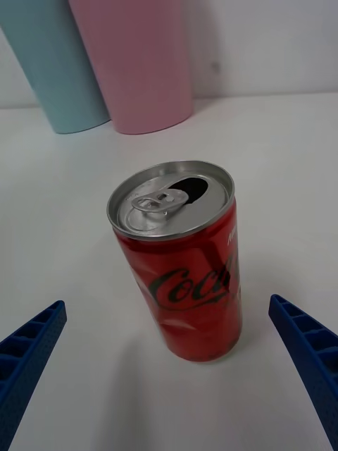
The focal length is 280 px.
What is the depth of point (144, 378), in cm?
15.9
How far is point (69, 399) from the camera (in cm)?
15.9
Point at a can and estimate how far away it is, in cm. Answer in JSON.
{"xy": [179, 282], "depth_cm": 11.0}
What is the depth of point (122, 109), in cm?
43.6
